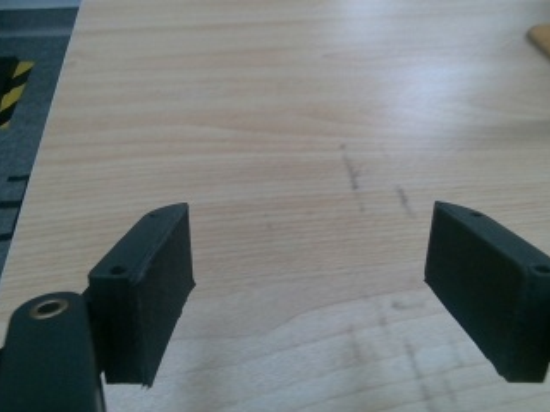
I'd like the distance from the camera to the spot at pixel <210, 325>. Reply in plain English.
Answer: Around 13.5 cm.
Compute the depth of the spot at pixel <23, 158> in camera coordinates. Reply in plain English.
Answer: Estimated at 97.4 cm.
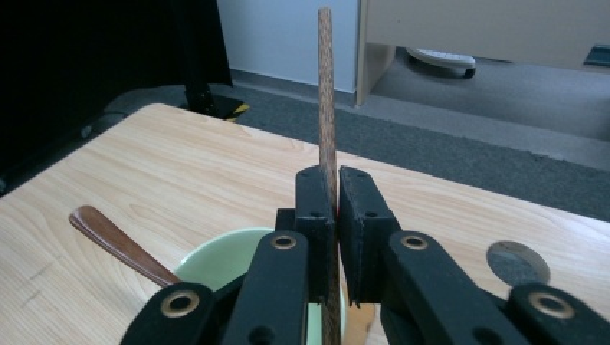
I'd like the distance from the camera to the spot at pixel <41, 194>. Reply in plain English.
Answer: Around 38.0 cm.
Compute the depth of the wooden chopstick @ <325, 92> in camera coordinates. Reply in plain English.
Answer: Estimated at 13.3 cm.
